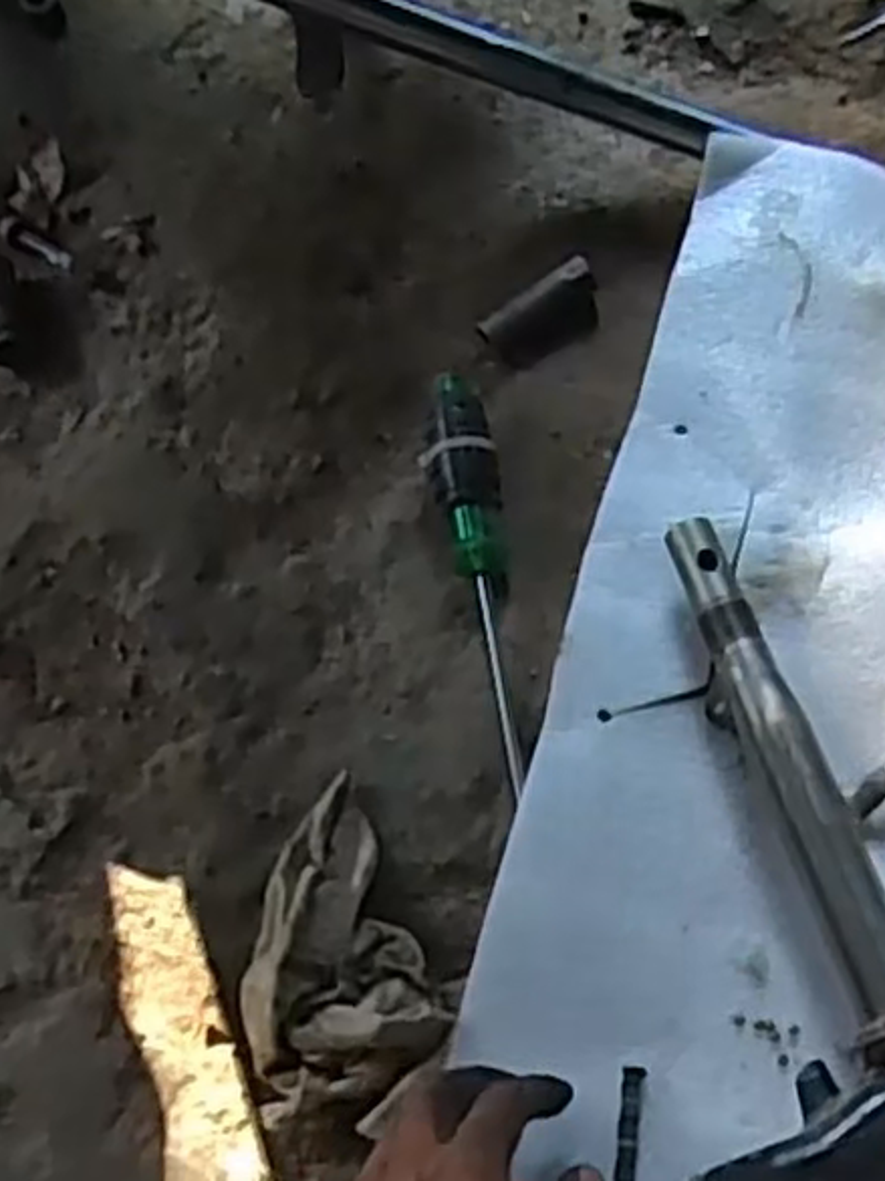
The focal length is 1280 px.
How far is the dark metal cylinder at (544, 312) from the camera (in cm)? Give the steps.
Edges: (490, 353), (595, 280)
Real size ~ 7.0 cm
Size in pixels = sqrt((595 - 490)**2 + (353 - 280)**2) = 128 px
Distance from the camera = focal length * real size / size in pixels = 1280 * 7.0 / 128 = 70.0 cm
